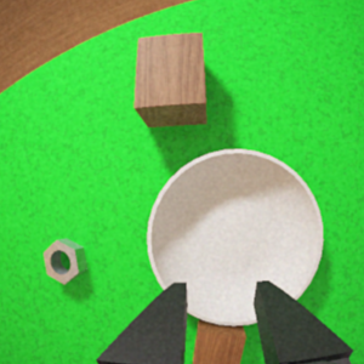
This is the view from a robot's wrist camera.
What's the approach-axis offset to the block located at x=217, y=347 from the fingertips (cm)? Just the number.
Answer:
3.2
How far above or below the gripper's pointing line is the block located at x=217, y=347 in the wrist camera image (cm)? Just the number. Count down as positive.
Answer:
9.1
